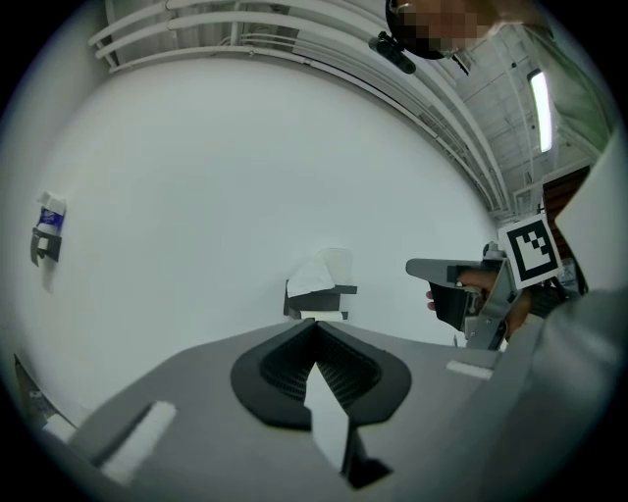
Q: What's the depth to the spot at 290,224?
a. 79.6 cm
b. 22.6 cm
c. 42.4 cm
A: c
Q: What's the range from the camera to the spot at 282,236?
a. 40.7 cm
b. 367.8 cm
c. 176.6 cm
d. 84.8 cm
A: a
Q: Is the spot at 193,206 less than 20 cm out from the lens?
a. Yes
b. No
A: b
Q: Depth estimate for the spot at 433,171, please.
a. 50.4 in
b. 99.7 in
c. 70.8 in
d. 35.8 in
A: d
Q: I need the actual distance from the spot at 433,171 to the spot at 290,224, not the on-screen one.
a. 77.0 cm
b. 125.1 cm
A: b
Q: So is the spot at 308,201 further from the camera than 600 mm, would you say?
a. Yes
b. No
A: b
